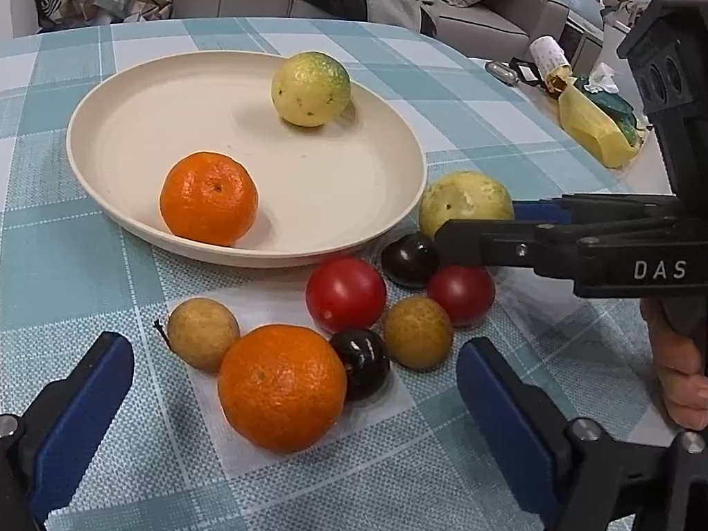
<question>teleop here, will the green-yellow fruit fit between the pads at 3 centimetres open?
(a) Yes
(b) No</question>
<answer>(b)</answer>
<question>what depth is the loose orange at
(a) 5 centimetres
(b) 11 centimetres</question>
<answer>(b)</answer>
